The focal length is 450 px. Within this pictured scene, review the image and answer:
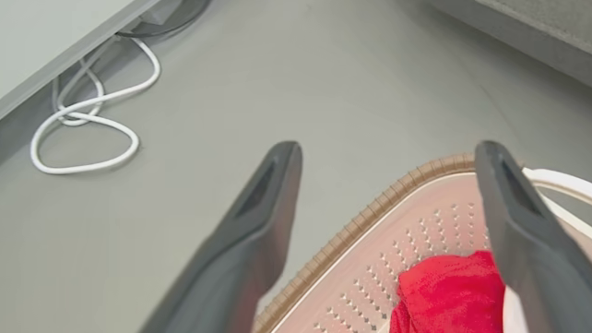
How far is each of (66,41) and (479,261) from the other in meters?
0.536

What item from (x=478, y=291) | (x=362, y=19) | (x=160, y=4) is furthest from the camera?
(x=160, y=4)

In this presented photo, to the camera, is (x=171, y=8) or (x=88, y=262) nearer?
(x=88, y=262)

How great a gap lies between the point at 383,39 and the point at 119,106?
1.158 feet

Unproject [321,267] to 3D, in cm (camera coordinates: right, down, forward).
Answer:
(1.6, 6.1, 28.0)

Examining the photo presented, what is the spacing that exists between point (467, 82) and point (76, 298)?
47.2cm

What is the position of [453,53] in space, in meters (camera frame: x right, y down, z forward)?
(0.188, -0.137, 0.511)

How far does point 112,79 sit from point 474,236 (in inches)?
21.13

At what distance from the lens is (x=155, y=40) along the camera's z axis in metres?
0.685

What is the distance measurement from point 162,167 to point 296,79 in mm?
185

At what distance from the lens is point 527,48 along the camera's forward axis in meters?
0.392

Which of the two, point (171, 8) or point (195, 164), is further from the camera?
point (171, 8)

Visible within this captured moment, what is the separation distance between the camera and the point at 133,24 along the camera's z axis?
2.283 feet

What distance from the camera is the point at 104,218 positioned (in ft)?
1.834

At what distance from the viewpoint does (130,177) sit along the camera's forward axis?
57.7 cm

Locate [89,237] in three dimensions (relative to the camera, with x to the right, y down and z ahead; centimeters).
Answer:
(-21.7, 7.5, 55.2)

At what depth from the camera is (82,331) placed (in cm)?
50.0

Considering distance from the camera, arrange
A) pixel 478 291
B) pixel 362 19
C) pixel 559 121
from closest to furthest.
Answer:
pixel 478 291, pixel 559 121, pixel 362 19

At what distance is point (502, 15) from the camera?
0.378 m

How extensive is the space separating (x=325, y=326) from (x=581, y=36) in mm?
294

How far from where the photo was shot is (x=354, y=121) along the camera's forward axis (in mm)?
512

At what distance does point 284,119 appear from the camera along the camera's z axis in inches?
21.46

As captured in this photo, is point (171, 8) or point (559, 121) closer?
point (559, 121)
